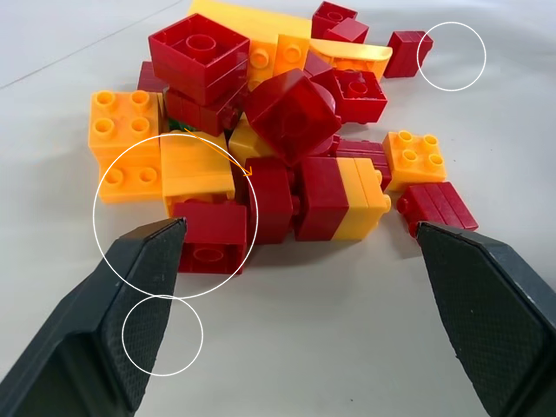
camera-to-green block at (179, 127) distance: 170 millimeters
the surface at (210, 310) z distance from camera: 133 millimeters
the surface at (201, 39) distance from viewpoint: 141 millimeters
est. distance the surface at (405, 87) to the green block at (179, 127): 166 millimeters
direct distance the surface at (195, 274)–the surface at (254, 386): 49 millimeters
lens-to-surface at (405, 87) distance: 244 millimeters
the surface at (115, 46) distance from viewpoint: 241 millimeters
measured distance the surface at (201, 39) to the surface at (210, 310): 110 millimeters
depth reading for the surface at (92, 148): 149 millimeters
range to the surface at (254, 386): 118 millimeters
